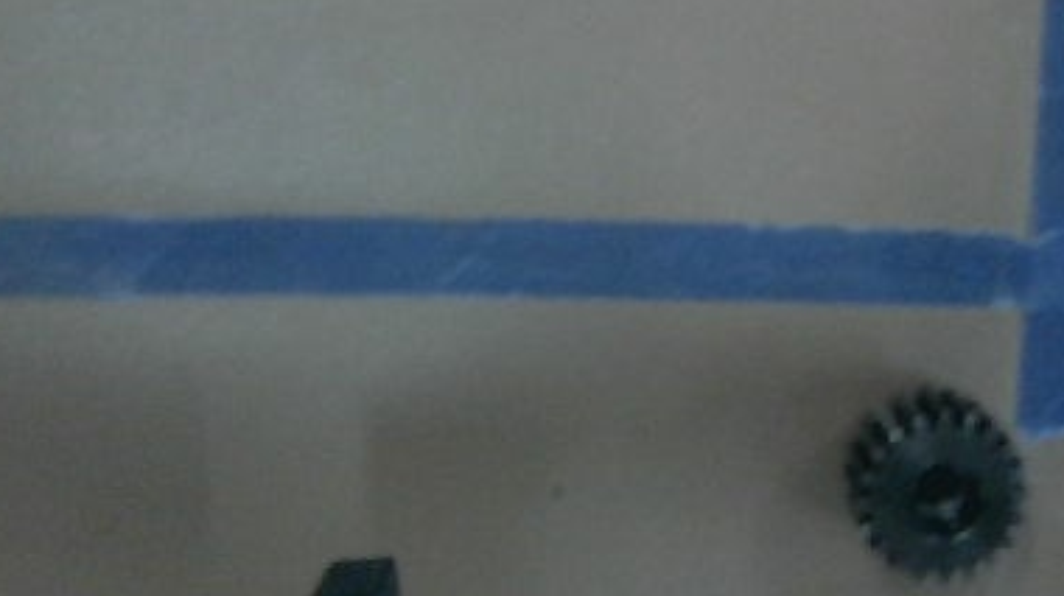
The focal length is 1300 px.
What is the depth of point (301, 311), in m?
0.17
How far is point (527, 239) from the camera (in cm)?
16.7
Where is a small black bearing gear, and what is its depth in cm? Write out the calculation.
Pixel: (933, 471)
Opposite edges: (885, 410), (986, 561)
Apparent size = sqrt((986 - 885)^2 + (561 - 410)^2) = 182 px
Physical size: about 2.4 cm
Depth = focal length * physical size / apparent size = 1300 * 2.4 / 182 = 17.1 cm
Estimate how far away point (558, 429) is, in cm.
16.9
